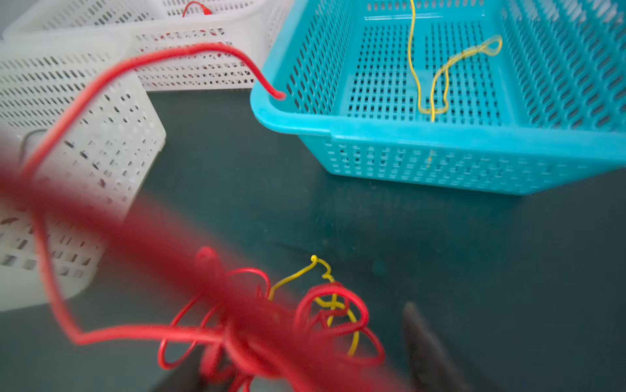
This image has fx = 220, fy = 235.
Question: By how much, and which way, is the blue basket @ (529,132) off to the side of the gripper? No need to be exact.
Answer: 10 cm right.

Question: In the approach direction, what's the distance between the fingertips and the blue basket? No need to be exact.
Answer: Approx. 4 cm.

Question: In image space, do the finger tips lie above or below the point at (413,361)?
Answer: Above.

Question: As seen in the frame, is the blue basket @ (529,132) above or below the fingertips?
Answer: Above.

